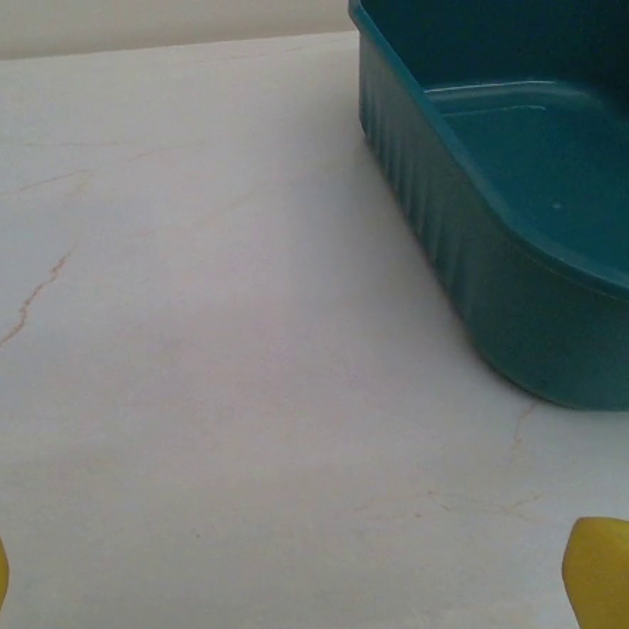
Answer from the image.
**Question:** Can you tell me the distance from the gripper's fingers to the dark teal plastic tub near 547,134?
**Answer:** About 0.282 m

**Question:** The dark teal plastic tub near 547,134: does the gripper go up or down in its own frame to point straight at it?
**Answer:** Up

